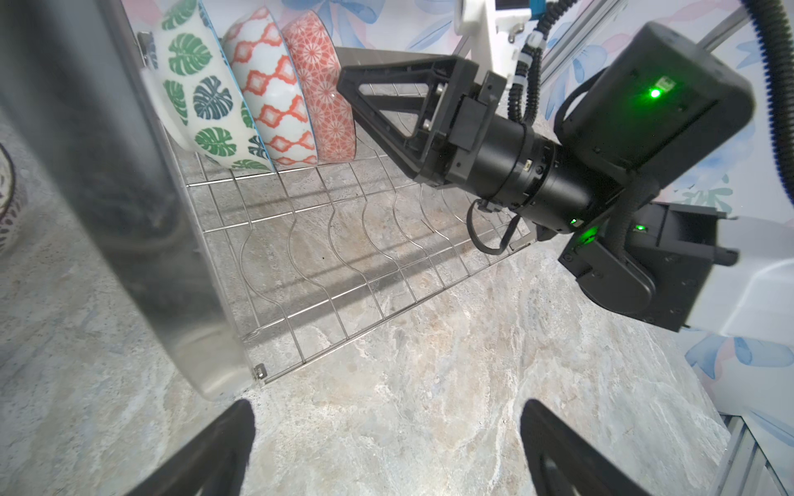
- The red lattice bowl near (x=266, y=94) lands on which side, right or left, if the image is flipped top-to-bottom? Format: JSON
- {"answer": "left"}
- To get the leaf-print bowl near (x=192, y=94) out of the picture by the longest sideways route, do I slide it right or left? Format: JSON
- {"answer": "right"}
